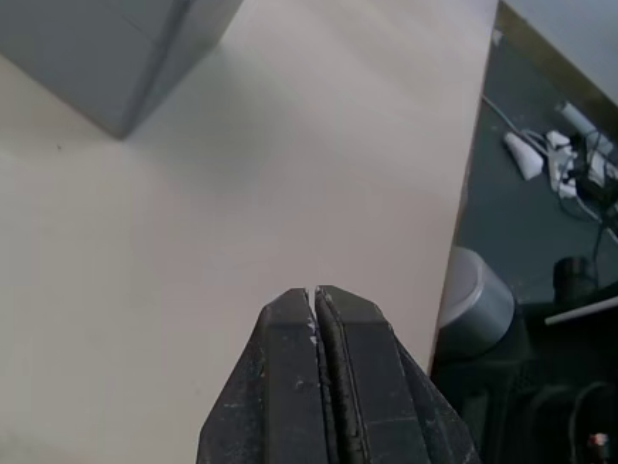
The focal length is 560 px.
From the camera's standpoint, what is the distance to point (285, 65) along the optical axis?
21.0cm

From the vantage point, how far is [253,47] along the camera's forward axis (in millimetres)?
205

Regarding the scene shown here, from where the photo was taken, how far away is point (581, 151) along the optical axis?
1.521 metres

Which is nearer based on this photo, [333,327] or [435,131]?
[333,327]

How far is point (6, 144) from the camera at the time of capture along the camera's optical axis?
0.142 metres

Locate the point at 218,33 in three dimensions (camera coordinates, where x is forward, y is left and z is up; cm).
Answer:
(18.5, 3.0, 6.5)

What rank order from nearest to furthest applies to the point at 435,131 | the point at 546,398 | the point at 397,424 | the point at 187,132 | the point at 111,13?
the point at 397,424, the point at 111,13, the point at 187,132, the point at 435,131, the point at 546,398

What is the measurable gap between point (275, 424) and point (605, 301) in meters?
0.457

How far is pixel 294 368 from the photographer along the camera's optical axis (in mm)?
69

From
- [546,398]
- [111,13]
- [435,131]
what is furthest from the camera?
[546,398]

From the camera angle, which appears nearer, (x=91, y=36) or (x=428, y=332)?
(x=91, y=36)

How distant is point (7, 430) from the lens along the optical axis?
0.110 metres

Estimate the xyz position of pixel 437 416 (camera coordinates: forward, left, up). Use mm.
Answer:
(66, -15, -22)

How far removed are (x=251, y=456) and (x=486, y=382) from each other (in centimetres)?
29.1

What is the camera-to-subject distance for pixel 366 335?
7.4 centimetres

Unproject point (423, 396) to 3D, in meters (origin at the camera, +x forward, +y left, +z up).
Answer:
(0.068, -0.014, -0.020)

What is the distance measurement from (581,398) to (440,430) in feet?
0.828

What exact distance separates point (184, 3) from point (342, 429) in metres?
0.095

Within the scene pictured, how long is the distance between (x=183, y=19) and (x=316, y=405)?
95mm

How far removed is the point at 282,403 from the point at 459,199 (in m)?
0.178

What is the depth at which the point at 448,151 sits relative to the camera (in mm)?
237

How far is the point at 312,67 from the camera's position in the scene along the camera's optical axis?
8.51 inches

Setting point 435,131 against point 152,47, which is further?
point 435,131
